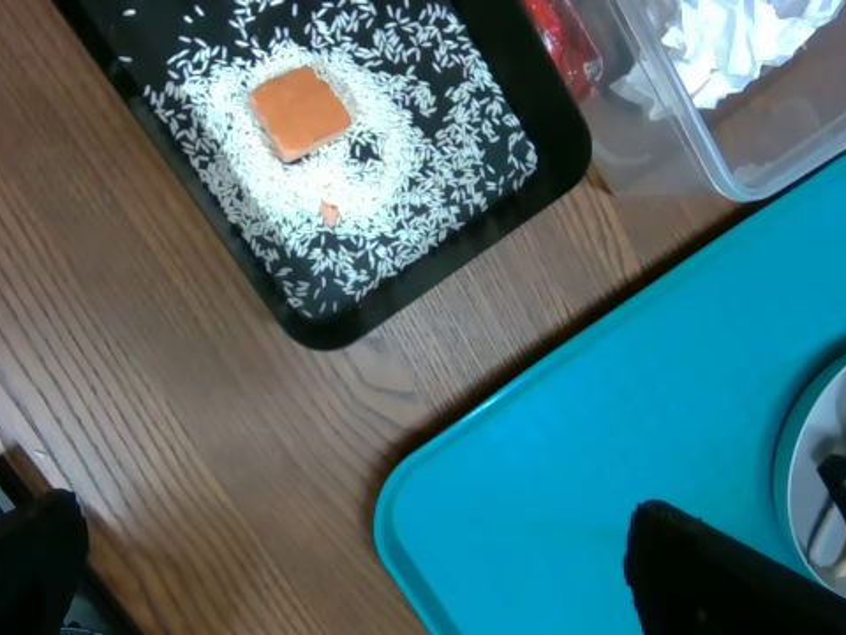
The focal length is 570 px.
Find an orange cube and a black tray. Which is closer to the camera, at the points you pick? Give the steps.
Orange cube: at (304, 108), depth ≈ 28.2 cm
Black tray: at (499, 194), depth ≈ 32.8 cm
Compare the depths: 28.2 < 32.8
Answer: orange cube
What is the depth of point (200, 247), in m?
0.305
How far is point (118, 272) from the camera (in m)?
0.299
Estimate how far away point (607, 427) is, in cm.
35.9
